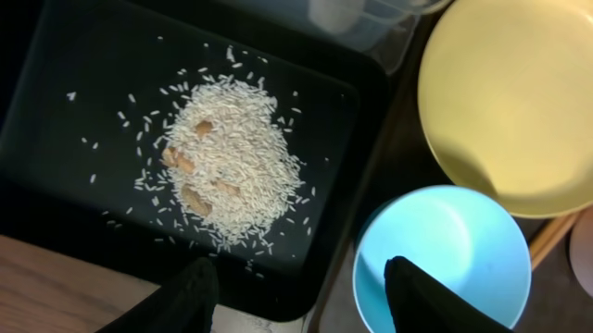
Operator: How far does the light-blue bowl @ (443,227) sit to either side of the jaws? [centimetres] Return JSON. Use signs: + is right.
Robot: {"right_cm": 11.5}
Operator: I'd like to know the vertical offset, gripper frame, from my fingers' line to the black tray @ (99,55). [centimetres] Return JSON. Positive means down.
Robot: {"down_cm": -4.9}
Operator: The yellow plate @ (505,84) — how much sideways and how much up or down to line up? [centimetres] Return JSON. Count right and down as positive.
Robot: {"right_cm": 16.5, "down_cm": -2.7}
